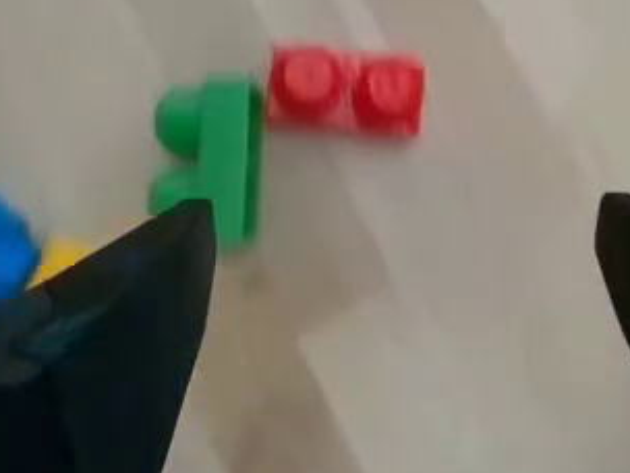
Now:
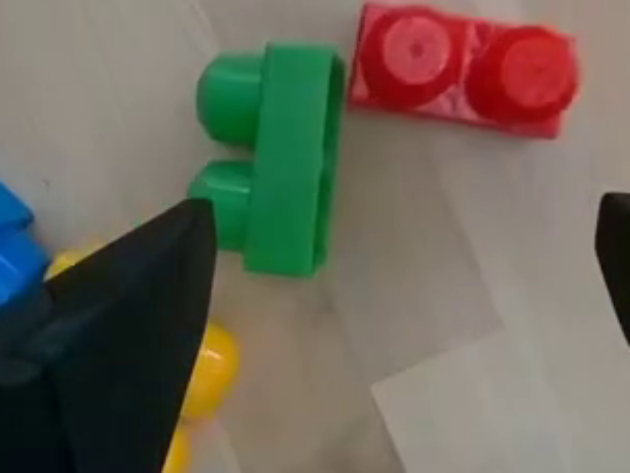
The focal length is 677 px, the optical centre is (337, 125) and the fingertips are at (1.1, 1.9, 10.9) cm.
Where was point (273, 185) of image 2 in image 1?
[212, 183]
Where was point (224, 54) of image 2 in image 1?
[174, 88]
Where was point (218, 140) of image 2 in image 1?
[171, 152]
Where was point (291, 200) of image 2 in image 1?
[225, 193]
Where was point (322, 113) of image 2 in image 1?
[245, 126]
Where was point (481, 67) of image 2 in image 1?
[360, 86]
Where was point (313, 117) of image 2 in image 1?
[239, 130]
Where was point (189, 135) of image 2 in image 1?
[148, 150]
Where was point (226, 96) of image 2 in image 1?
[176, 118]
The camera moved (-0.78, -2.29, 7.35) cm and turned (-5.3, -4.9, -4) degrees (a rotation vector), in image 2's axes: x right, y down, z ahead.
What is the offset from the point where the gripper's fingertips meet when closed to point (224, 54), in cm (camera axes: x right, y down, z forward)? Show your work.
In image 1: (174, 88)
Lens distortion: small
With the camera's turn undone = (174, 88) rotated by (5.3, 4.9, 4) degrees = (238, 17)
Shift in y = 17 - 54 = -37 px
Pixels from centre = 17 - 125 = -108 px
Depth = (focal length × move down - pixels from centre × move ahead) / shift = (677 × (-2.29) - (-108) × 7.35) / (-37) = (-1550.33 - (-793.8)) / (-37) = -756.53 / (-37) = 20.4 cm
Right of the camera = (x - centre x) × depth / focal length = (224 - 337) × 20.4 / 677 = -3.4 cm
Down from the camera = (y - centre y) × depth / focal length = (54 - 125) × 20.4 / 677 = -2.1 cm
From the fingertips = (right, down, depth) - fingertips = (-3.4, -2.1, 20.4) - (1.1, 1.9, 10.9) = (-4.5, -4.0, 9.5) cm
Between the fingers? no
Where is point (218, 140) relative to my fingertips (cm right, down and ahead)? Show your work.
In image 1: (171, 152)
Lens distortion: small
With the camera's turn undone = (171, 152) rotated by (5.3, 4.9, 4) degrees = (232, 80)
Shift in y = 80 - 140 = -60 px
Pixels from centre = 80 - 125 = -45 px
Depth = (focal length × move down - pixels from centre × move ahead) / shift = (677 × (-2.29) - (-45) × 7.35) / (-60) = (-1550.33 - (-330.75)) / (-60) = -1219.58 / (-60) = 20.3 cm
Right of the camera = (x - centre x) × depth / focal length = (218 - 337) × 20.3 / 677 = -3.6 cm
Down from the camera = (y - centre y) × depth / focal length = (140 - 125) × 20.3 / 677 = 0.4 cm
From the fingertips = (right, down, depth) - fingertips = (-3.6, 0.4, 20.3) - (1.1, 1.9, 10.9) = (-4.7, -1.5, 9.4) cm
Between the fingers? no
